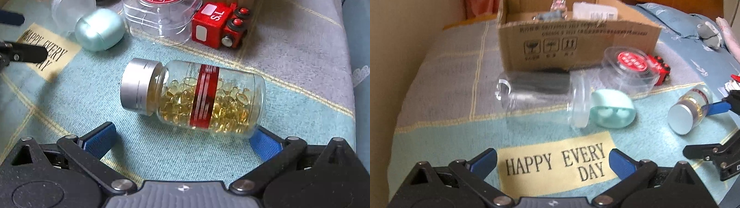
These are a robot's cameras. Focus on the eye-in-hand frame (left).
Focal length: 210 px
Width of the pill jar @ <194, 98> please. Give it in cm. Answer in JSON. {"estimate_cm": 4.3}
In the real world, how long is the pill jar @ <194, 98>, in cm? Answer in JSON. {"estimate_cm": 9.4}
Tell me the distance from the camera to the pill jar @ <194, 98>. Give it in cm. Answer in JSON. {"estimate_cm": 12.4}
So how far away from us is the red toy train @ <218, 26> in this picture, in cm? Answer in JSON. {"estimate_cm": 17.8}
